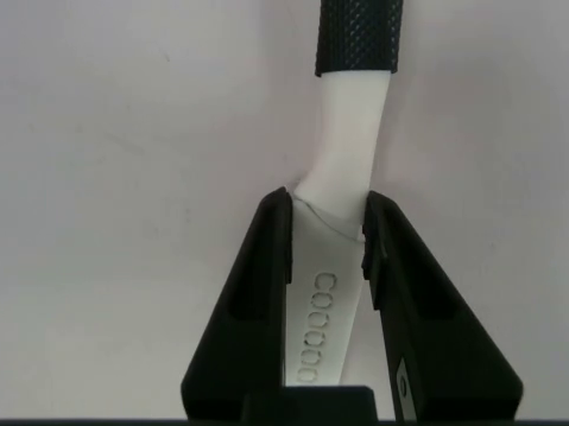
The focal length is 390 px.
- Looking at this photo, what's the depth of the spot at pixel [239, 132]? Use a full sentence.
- Along the camera's viewing axis, the spot at pixel [239, 132] is 157 mm out.
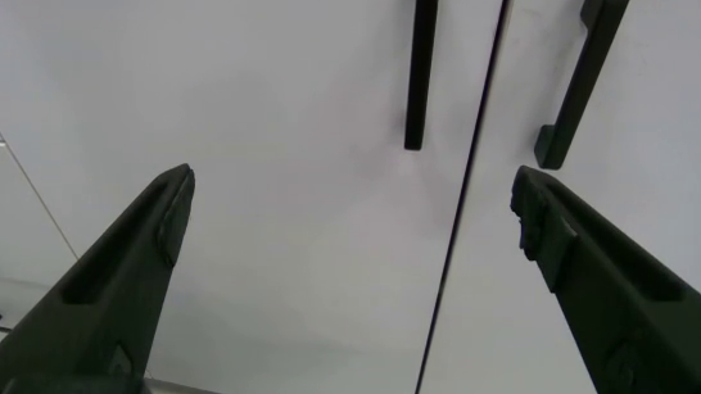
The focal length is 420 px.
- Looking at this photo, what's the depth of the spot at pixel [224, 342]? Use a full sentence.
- Along the camera's viewing axis, the spot at pixel [224, 342] is 517 mm out.
